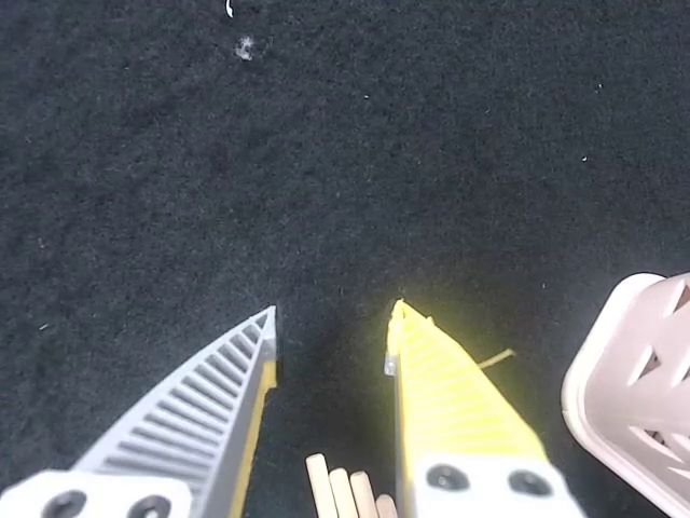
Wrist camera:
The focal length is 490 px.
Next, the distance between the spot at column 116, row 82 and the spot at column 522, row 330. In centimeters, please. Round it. They're about 17 centimeters apart.
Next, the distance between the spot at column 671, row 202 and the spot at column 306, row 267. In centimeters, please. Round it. They're about 15 centimeters apart.
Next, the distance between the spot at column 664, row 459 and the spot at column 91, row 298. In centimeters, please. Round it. They're about 18 centimeters apart.
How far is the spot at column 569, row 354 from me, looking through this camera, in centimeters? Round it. Roughly 18 centimeters from the viewpoint.
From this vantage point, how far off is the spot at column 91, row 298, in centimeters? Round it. 16 centimeters or so.
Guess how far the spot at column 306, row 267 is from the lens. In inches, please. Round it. Estimated at 7 inches.
